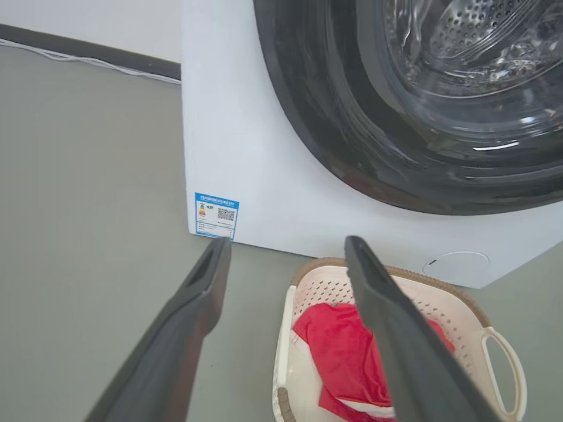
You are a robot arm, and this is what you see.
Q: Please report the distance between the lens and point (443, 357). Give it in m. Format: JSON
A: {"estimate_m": 0.057}
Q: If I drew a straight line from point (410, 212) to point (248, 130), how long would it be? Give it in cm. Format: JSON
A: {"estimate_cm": 26.4}
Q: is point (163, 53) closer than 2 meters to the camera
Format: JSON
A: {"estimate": true}
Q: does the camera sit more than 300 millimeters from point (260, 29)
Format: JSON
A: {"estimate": false}
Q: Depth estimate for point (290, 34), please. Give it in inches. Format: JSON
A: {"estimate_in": 9.4}
